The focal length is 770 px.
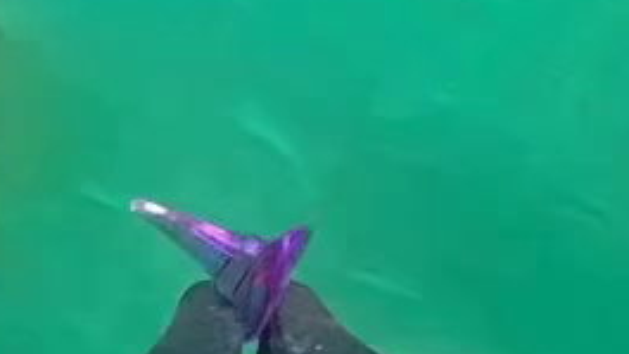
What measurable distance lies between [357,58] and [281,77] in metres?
0.024

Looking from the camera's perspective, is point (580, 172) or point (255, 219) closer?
point (580, 172)

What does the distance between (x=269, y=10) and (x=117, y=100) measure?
6.0 centimetres

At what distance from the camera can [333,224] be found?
23.2 centimetres

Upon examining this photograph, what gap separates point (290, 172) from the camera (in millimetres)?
237

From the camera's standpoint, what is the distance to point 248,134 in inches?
9.55

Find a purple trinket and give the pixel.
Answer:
(231,245)

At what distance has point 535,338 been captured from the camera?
0.214 m

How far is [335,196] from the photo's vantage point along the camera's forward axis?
23.3cm

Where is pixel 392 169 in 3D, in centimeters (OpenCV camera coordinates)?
(2.1, -0.2, 22.9)

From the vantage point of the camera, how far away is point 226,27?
0.248m

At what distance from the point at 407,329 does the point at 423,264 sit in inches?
0.73

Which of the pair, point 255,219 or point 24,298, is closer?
point 255,219

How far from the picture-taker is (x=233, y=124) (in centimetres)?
24.4

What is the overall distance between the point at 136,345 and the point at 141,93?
8.3 cm

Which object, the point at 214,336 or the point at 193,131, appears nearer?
the point at 214,336

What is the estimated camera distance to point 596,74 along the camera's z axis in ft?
0.710

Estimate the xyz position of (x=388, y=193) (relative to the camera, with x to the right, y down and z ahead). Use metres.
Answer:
(0.020, 0.005, 0.229)
